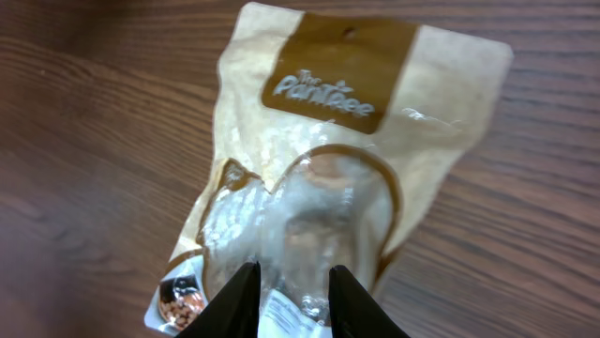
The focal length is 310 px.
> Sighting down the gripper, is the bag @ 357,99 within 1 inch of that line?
No
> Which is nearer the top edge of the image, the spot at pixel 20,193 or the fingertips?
The spot at pixel 20,193
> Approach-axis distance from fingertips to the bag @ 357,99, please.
Approximately 8.5 centimeters
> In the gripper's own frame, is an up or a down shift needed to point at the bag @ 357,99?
Up
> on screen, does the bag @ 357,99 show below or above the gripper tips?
Above
